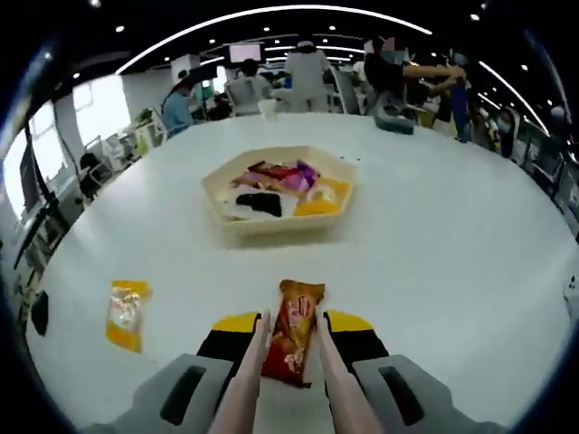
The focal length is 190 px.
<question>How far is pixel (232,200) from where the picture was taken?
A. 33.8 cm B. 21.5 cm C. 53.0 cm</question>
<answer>B</answer>
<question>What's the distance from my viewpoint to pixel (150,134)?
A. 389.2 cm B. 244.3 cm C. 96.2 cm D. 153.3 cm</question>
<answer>B</answer>
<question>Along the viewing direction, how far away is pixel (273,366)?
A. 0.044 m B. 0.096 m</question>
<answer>B</answer>
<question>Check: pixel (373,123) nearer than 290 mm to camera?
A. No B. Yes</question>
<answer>A</answer>
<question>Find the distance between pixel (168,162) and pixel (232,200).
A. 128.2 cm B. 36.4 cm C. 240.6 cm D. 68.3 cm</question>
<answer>B</answer>
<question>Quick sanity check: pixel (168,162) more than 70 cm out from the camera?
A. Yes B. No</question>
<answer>B</answer>
